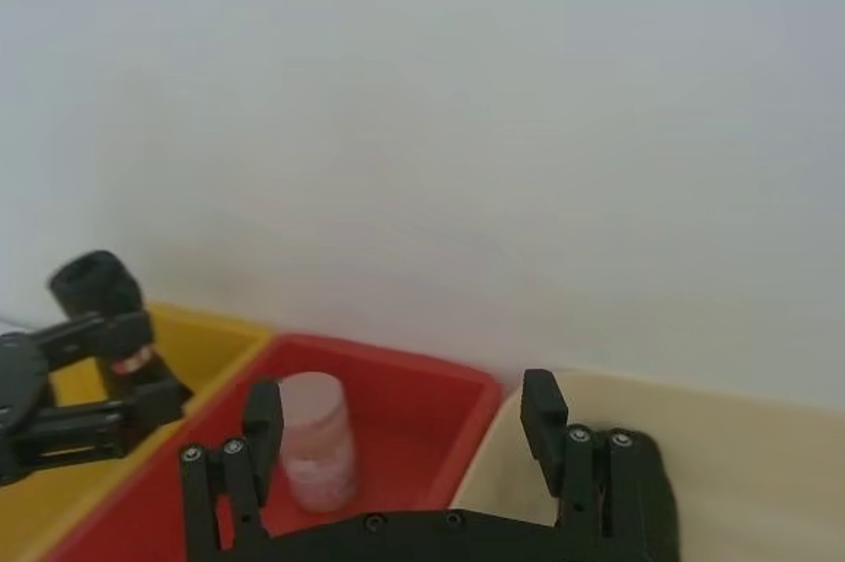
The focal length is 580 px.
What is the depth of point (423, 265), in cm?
37.4
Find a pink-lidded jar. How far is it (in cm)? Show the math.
Position in the image: (319, 457)
Edge pixels: (312, 371), (321, 512)
Size in the image = sqrt((321 - 312)**2 + (512 - 371)**2) = 141 px
True size ~ 9.0 cm
Distance from the camera = focal length * true size / size in the image = 580 * 9.0 / 141 = 37.0 cm
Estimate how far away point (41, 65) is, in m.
0.459
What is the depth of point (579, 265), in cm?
32.2
